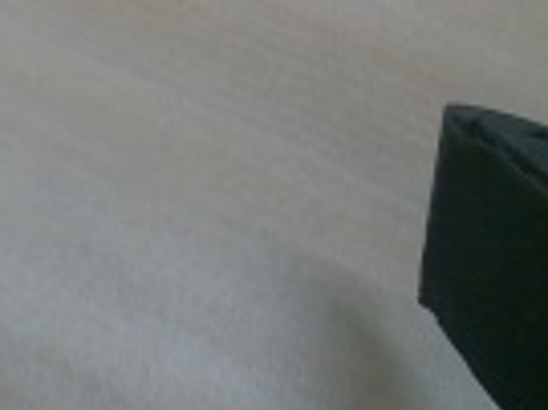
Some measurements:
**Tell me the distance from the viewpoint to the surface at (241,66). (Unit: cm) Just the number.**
14.2

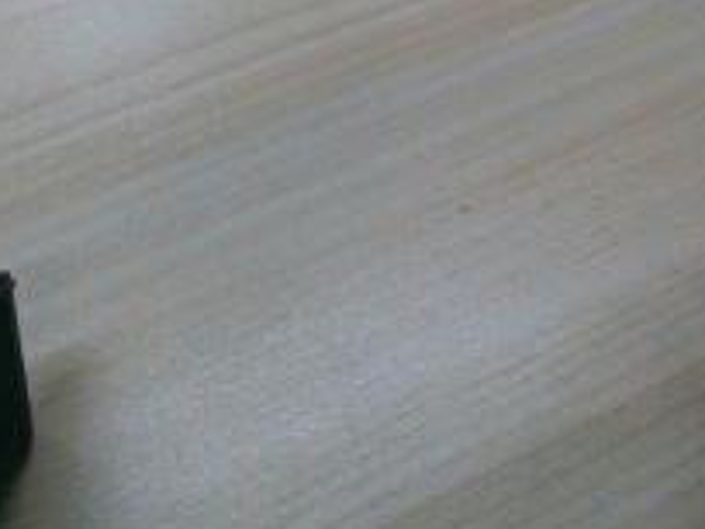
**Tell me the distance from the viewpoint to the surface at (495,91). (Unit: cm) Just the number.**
14.9

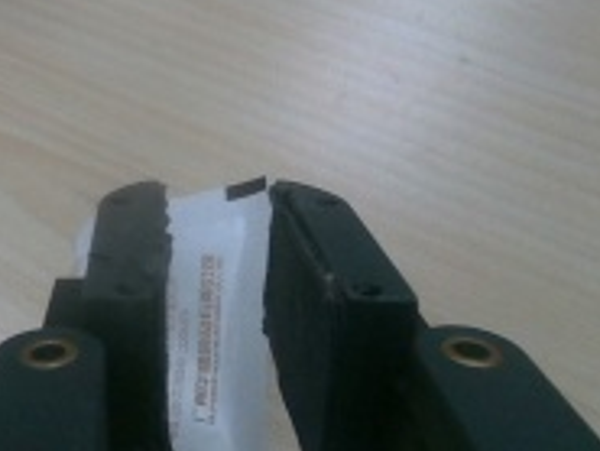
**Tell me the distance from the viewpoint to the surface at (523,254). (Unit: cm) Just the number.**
19.7

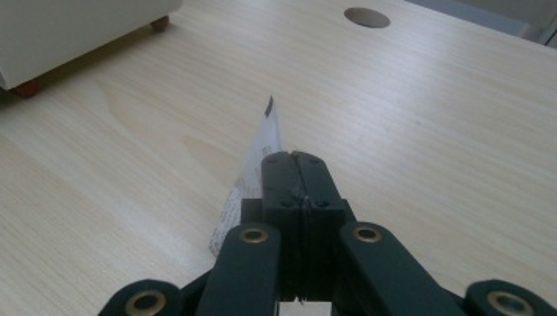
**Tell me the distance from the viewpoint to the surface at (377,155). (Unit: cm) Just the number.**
22.4

